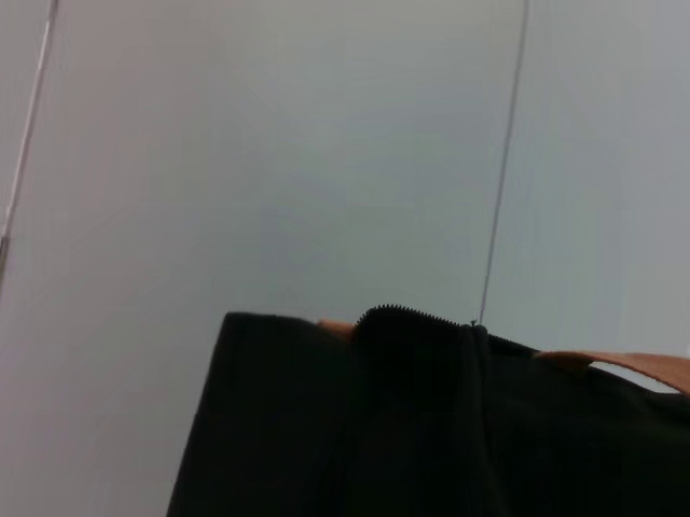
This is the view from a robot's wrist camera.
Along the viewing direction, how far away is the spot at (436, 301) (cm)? ~60.4 cm
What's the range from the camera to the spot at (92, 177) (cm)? ~44.0 cm
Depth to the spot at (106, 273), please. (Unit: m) ~0.451 m
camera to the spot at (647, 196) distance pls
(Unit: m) ~0.816 m
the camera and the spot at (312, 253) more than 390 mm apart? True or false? True
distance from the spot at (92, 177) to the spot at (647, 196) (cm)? ~66.1 cm
